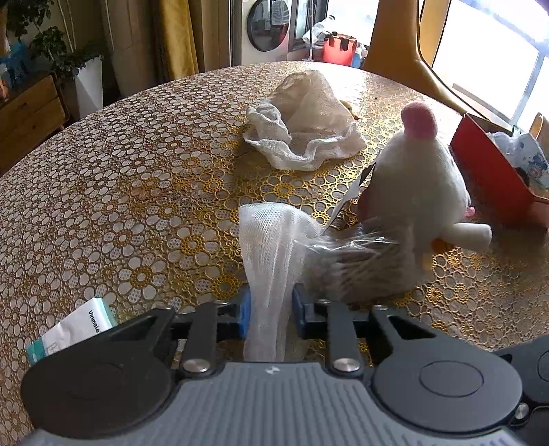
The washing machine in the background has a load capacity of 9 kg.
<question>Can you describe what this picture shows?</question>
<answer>A black gripper reaches over a speckled brown surface holding crumpled white items, a clear plastic bag, a pale plush toy and a red box, with a room behind it.</answer>
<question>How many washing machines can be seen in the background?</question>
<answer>There is one washing machine.</answer>
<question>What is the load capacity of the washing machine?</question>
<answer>9 kg</answer>
<question>how far away is the white plush toy at [418, 181] from the camera in this shot
In mm, please.</question>
<answer>153 mm</answer>
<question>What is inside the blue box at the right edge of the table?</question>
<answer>The box is red, not blue.</answer>
<question>What's the distance from my viewpoint to the table at [102, 164]? In mm, please.</question>
<answer>251 mm</answer>
